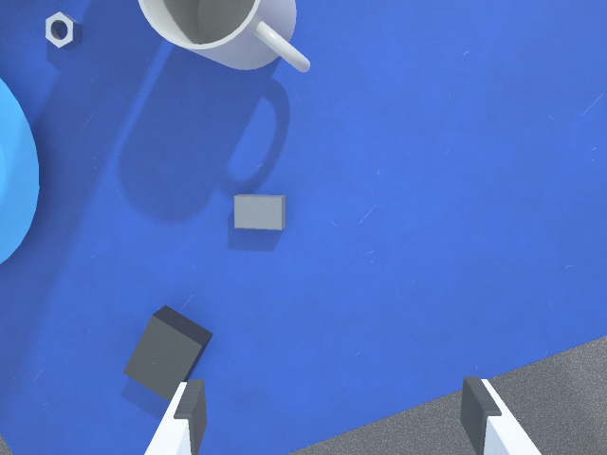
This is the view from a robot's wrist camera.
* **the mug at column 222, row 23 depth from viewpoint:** 40.3 cm
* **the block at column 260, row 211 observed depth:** 41.2 cm
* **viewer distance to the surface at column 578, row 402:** 121.1 cm
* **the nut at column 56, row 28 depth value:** 42.7 cm
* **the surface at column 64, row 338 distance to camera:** 49.1 cm
